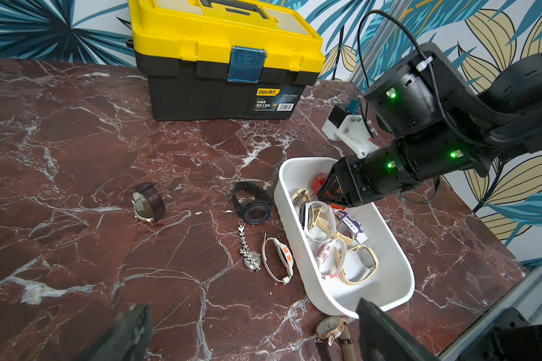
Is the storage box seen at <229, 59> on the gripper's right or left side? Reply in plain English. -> left
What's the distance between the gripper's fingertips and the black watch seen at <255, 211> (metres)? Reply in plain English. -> About 0.246 m straight-line.
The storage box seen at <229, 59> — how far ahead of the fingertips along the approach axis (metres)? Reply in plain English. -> About 0.362 m, forward only.
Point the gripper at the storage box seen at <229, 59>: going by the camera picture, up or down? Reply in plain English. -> It has to go up to point at the storage box seen at <229, 59>.
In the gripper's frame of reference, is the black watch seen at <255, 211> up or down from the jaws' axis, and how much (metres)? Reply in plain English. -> For the arm to point straight at the black watch seen at <255, 211>, its up/down shift in the gripper frame is 0.094 m down.
